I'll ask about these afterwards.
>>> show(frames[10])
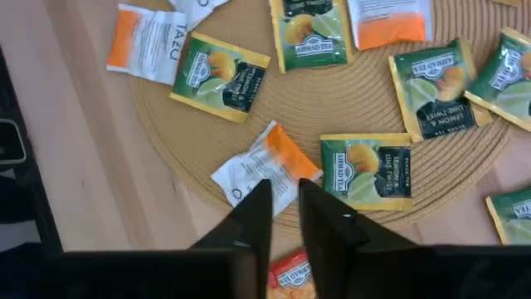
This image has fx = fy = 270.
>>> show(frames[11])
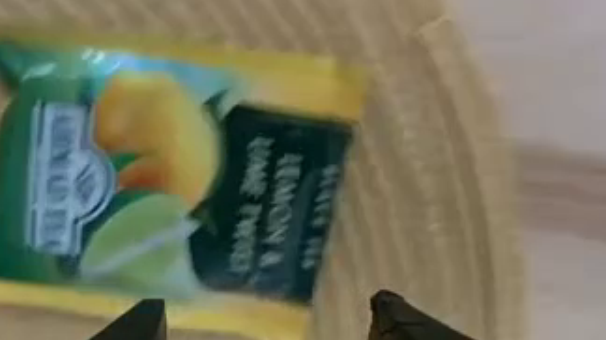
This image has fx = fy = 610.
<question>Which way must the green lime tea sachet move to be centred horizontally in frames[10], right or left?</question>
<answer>Left.</answer>
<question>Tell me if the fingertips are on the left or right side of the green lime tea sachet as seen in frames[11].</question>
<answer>Right.</answer>
